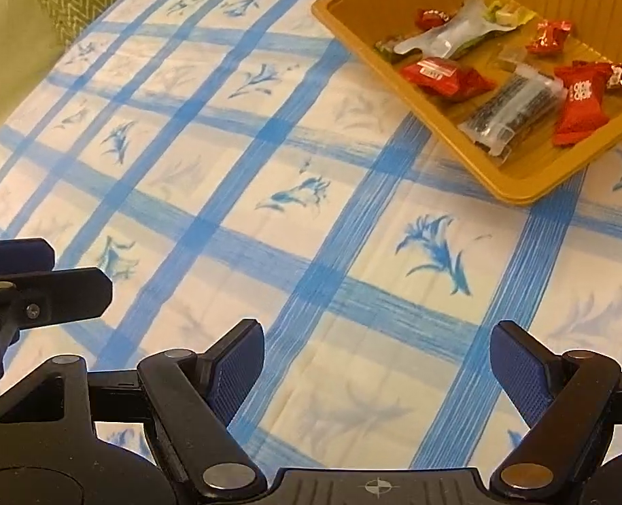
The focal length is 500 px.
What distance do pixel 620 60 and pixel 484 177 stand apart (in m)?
0.206

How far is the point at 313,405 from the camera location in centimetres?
29.4

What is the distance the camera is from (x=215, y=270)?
372 mm

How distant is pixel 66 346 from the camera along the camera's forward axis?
380mm

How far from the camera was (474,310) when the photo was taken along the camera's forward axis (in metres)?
0.292

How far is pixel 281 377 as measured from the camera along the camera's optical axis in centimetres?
31.0

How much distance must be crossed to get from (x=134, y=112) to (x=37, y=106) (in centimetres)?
21.9

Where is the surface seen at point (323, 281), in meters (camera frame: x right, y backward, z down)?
(0.008, -0.338, 0.019)

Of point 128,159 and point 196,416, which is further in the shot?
point 128,159

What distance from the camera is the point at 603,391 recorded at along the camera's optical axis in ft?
0.247

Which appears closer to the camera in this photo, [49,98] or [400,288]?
[400,288]

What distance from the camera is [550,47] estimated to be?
35.8cm

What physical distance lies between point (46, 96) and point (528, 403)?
2.351ft

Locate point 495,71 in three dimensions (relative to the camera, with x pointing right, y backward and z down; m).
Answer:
(0.150, -0.381, -0.149)

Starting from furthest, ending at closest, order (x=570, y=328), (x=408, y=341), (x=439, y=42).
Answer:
(x=439, y=42), (x=408, y=341), (x=570, y=328)

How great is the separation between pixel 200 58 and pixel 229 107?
11.2 cm

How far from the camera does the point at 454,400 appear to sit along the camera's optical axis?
268 millimetres
